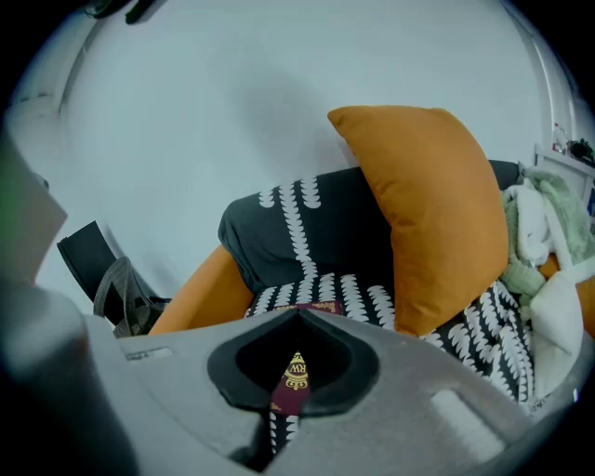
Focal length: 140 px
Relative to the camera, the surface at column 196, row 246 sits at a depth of 53 cm.
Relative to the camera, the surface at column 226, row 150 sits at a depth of 35 cm.
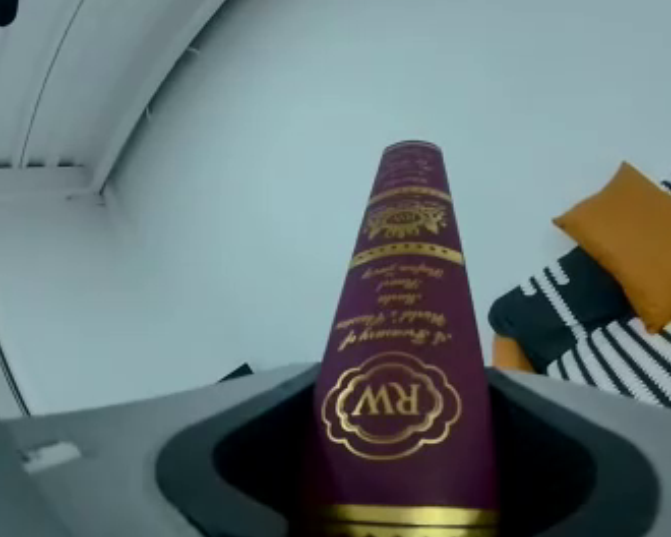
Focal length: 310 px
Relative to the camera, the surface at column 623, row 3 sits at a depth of 53 cm.
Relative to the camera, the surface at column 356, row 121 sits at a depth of 114 cm.
